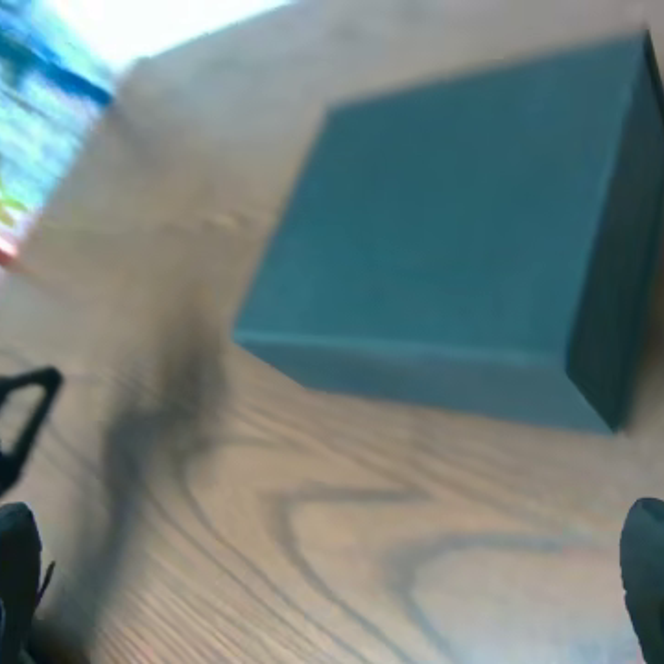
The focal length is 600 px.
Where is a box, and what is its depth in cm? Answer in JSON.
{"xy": [450, 284], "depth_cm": 27.2}
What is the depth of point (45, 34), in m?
0.924
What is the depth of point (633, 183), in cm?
27.4
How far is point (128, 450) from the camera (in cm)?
50.3
